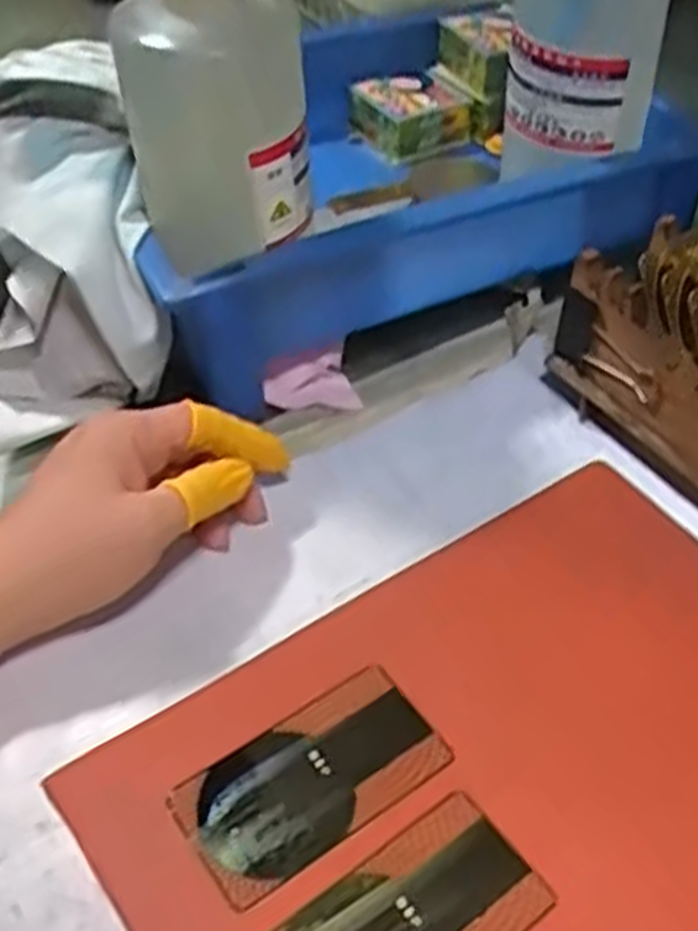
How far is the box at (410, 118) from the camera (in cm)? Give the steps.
Edge pixels: (349, 118), (471, 118)
Real size ≈ 7.1 cm
Size in pixels = 471 − 349 = 122 px
Focal length ≈ 990 px
Depth = focal length × real size / size in pixels = 990 × 7.1 / 122 = 57.6 cm
